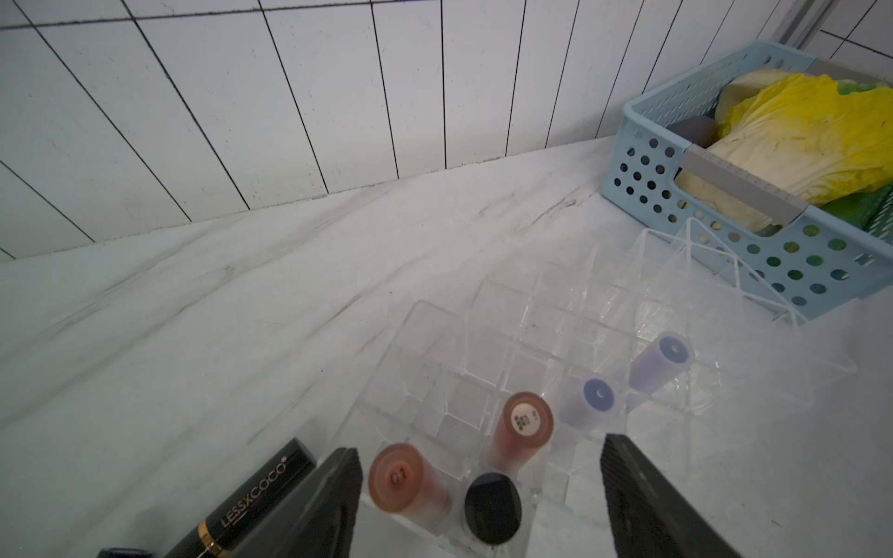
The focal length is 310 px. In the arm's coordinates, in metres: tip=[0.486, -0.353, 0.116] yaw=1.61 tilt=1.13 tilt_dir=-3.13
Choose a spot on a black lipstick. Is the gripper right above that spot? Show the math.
Black lipstick: pixel (492, 508)
Going straight down, the gripper lands at: (453, 495)
Gap right in the image ≈ 0.012 m
Gap up in the image ≈ -0.010 m
Image right, in the arm's axes = (cos(yaw), sin(yaw)) = (cos(1.61), sin(1.61)) = (-0.039, 0.999)
Image up, in the arm's axes = (-sin(yaw), cos(yaw)) = (-0.999, -0.039)
Move = gap right × image right + gap up × image up = 0.012 × (-0.039, 0.999) + (-0.010) × (-0.999, -0.039) = (0.010, 0.012) m
Target = tip + move = (0.486, -0.353) + (0.010, 0.012) = (0.496, -0.341) m
Distance to move = √(0.010² + 0.012²) = 0.016 m
Lined up (within 0.02 m)? 0.016 < 0.02, so yes
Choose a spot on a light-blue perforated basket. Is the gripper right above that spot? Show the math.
Light-blue perforated basket: pixel (643, 178)
Going straight down, the gripper lands at: (453, 495)
Gap right in the image ≈ 0.164 m
Gap up in the image ≈ 0.217 m
Image right, in the arm's axes = (cos(yaw), sin(yaw)) = (cos(1.61), sin(1.61)) = (-0.039, 0.999)
Image up, in the arm's axes = (-sin(yaw), cos(yaw)) = (-0.999, -0.039)
Move = gap right × image right + gap up × image up = 0.164 × (-0.039, 0.999) + 0.217 × (-0.999, -0.039) = (-0.223, 0.155) m
Target = tip + move = (0.486, -0.353) + (-0.223, 0.155) = (0.263, -0.198) m
Distance to move = √((-0.223)² + 0.155²) = 0.272 m
Lined up (within 0.02 m)? 0.272 ≥ 0.02, so no
